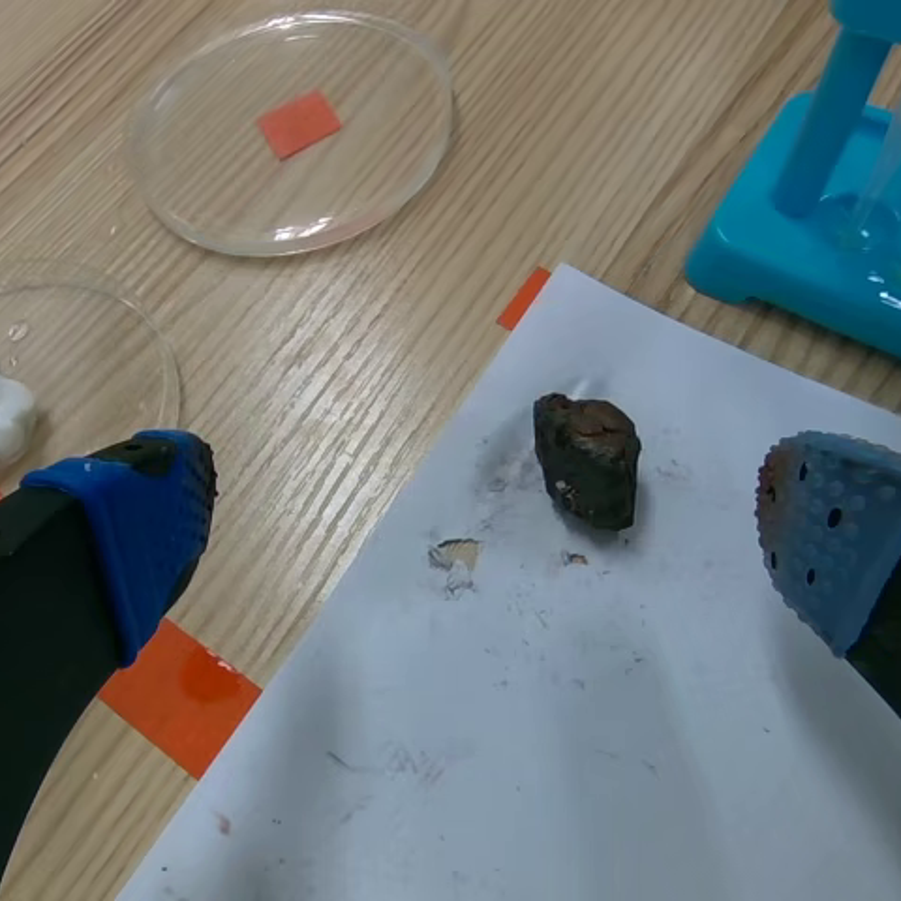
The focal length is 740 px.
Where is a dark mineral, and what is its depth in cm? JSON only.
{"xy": [586, 457], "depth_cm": 13.4}
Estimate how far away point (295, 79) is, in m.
0.22
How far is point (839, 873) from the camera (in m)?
0.12
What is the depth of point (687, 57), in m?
0.20
